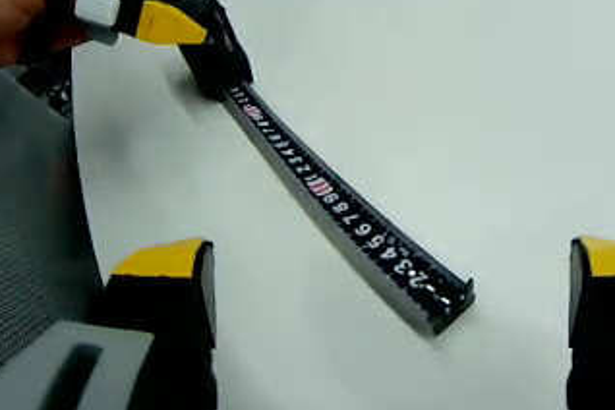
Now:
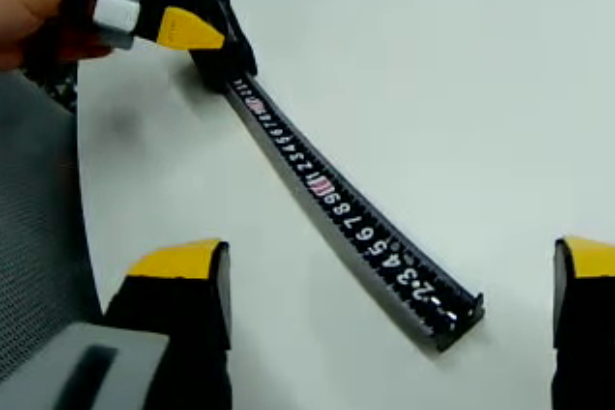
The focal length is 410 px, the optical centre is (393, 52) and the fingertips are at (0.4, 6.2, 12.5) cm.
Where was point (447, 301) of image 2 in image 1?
[440, 288]
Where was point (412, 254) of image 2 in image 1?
[407, 246]
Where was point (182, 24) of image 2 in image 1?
[163, 18]
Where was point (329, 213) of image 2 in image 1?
[329, 212]
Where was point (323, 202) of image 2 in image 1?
[323, 201]
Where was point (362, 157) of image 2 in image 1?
[357, 159]
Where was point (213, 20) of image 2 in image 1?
[199, 17]
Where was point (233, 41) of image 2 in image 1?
[228, 50]
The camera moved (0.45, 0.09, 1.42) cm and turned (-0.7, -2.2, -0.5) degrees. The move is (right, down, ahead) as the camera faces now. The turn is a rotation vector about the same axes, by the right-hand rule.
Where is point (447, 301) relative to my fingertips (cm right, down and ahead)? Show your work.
In image 1: (440, 288)
Lens distortion: too large to triangulate
Estimated depth ≈ 13.5 cm
Right of the camera ≈ 2.1 cm
Down from the camera ≈ 9.5 cm
Offset = (right, down, depth) - fingertips = (2.1, 9.5, 13.5) - (0.4, 6.2, 12.5) = (1.7, 3.3, 1.0) cm
Is that point where the fingertips would close? no
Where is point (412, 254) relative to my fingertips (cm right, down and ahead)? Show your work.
In image 1: (407, 246)
Lens distortion: large, but it mostly cancels out here
Corrected for the turn = (407, 246) rotated by (0.7, 2.2, 0.5) degrees = (421, 240)
Shift in y = 240 - 254 = -14 px
Pixels from centre = 240 - 52 = 188 px
Depth = (focal length · move down - pixels from centre · move ahead) / shift = (410 · 0.09 - 188 · 1.42) / (-14) = (36.9 - 266.96) / (-14) = -230.06 / (-14) = 16.4 cm
Right of the camera ≈ 0.9 cm
Down from the camera ≈ 8.8 cm
Offset = (right, down, depth) - fingertips = (0.9, 8.8, 16.4) - (0.4, 6.2, 12.5) = (0.5, 2.6, 3.9) cm
Is that point where the fingertips would close? no
